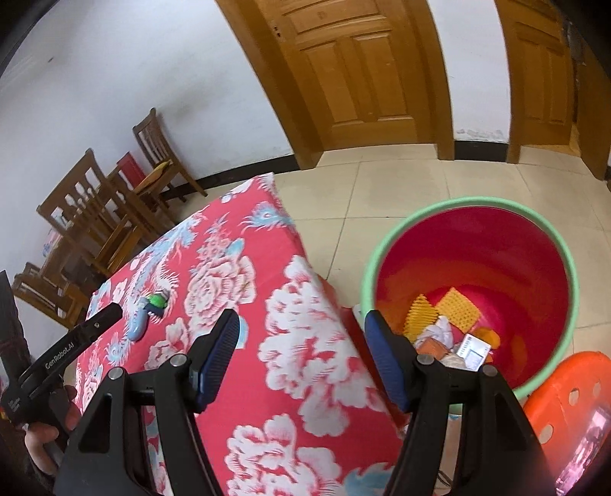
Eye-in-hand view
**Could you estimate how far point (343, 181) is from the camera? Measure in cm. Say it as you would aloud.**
One hundred twenty-seven centimetres

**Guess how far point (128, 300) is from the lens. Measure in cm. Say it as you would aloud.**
Thirty-five centimetres

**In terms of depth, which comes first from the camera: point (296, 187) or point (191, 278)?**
Point (191, 278)

